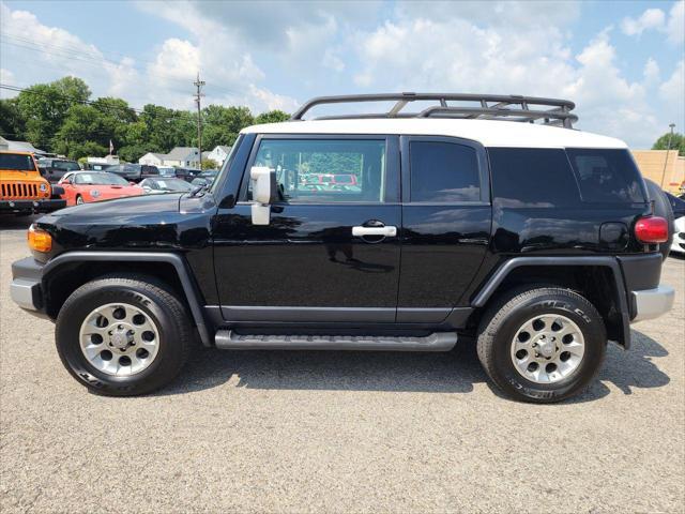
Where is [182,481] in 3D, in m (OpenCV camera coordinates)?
(-0.81, 1.14, 2.16)

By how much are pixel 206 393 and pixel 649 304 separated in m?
3.14

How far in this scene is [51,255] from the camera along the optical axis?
2967mm

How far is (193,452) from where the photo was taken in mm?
2379

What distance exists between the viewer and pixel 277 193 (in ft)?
9.41

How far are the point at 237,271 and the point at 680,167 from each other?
57.1 m

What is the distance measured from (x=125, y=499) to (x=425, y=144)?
269cm

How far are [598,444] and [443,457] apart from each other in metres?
0.98

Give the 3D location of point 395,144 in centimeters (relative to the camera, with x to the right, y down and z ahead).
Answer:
(37, -78, 294)

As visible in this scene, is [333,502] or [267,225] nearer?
[333,502]

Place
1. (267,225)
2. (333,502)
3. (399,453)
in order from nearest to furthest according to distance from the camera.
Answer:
1. (333,502)
2. (399,453)
3. (267,225)

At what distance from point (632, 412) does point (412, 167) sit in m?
2.25

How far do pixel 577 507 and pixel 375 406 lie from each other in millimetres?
1256

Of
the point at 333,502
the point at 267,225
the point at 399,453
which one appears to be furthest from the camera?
the point at 267,225

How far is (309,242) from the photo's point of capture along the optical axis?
2.87m

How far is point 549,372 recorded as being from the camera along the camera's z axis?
3.01m

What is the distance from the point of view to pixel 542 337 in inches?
117

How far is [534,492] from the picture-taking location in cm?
215

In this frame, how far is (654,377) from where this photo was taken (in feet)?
11.2

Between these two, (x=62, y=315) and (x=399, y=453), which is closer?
(x=399, y=453)

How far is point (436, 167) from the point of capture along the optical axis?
2.95m

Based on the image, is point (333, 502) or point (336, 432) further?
point (336, 432)

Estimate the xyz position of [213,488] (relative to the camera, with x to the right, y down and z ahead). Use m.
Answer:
(-0.64, 1.15, 2.11)
